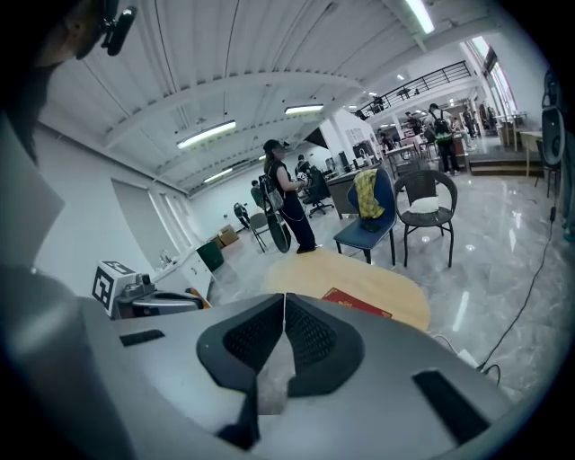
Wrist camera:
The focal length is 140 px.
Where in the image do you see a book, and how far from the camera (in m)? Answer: (x=357, y=304), 0.42 metres
